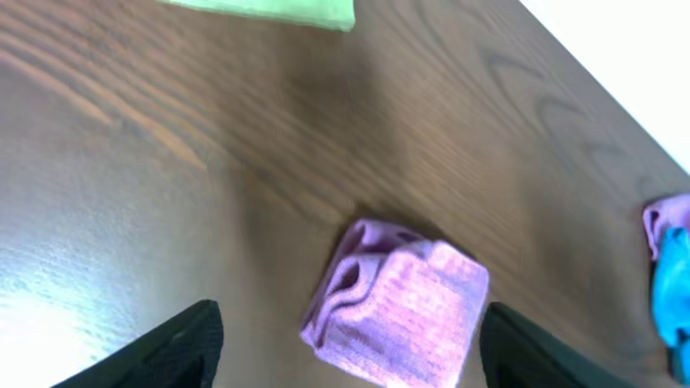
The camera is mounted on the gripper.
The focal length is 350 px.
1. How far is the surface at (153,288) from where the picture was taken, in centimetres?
about 22.4 cm
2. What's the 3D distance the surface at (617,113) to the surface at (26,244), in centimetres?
about 66.0 cm
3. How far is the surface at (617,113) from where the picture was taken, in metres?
about 0.497 m
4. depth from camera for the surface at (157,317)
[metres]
about 0.224 m
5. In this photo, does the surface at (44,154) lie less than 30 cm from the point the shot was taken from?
yes
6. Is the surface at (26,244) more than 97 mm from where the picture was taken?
yes
